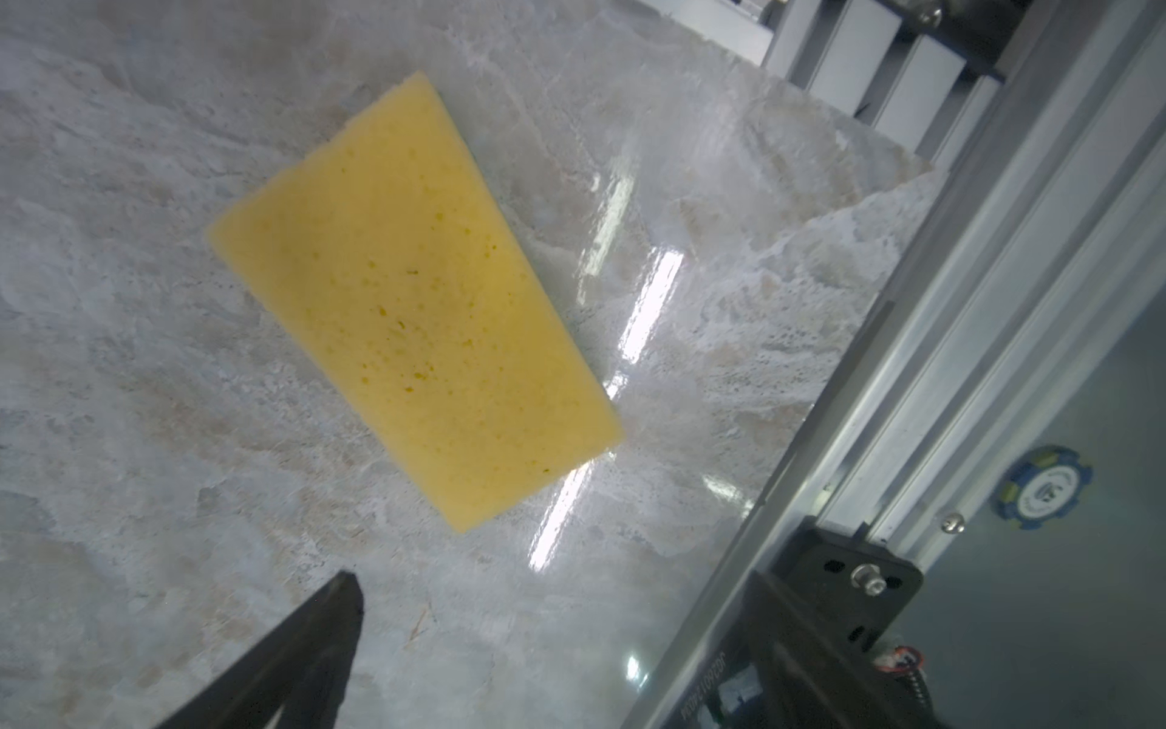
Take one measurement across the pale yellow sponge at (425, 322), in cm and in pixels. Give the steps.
Physical span: about 6.8 cm
Edge pixels: (336, 386), (523, 253)
Apparent span = sqrt((523 - 336)^2 + (386 - 253)^2) = 229 px
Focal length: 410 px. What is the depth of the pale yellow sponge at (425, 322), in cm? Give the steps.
Distance from the camera = focal length * physical span / apparent span = 410 * 6.8 / 229 = 12.2 cm
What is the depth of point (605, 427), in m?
0.138
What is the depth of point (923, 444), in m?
0.178
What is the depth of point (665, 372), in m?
0.155
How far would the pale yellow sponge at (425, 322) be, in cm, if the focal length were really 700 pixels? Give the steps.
Distance from the camera = focal length * physical span / apparent span = 700 * 6.8 / 229 = 20.8 cm
